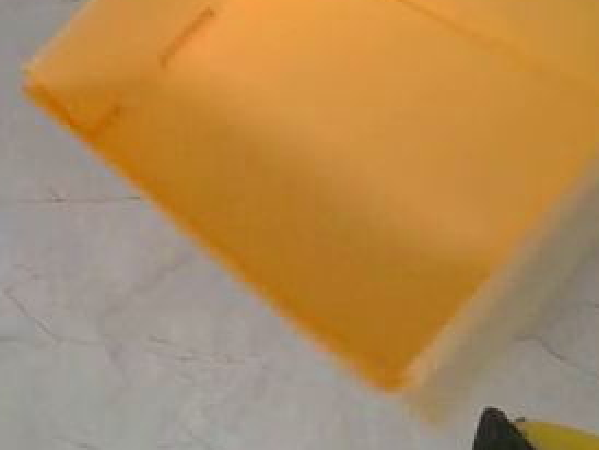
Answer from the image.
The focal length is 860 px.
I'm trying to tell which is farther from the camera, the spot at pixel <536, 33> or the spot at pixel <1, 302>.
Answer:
spot at pixel <1, 302>
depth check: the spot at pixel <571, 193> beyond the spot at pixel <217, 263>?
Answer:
Nope.
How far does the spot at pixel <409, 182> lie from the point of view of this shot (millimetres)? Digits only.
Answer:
259
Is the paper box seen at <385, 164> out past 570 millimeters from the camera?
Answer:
Nope.
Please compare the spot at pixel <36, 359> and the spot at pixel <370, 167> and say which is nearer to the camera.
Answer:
spot at pixel <370, 167>
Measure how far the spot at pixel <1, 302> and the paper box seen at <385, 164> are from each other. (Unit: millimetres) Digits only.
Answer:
153
